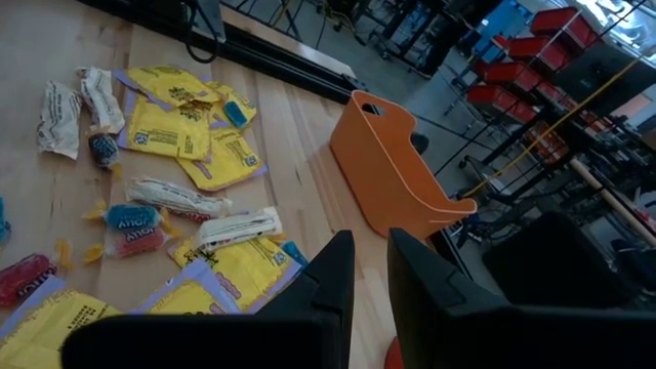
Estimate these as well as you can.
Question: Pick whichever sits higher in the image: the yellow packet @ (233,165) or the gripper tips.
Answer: the yellow packet @ (233,165)

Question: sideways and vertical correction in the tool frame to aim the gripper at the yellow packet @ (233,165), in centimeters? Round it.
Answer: 11cm to the left, then 4cm down

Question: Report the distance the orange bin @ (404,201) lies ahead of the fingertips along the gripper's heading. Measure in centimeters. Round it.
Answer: 24cm

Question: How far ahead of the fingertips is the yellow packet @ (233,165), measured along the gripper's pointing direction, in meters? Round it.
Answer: 0.22m

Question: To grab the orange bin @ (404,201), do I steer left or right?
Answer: right

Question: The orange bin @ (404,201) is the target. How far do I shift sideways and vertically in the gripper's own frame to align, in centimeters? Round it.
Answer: 7cm to the right, then 9cm down

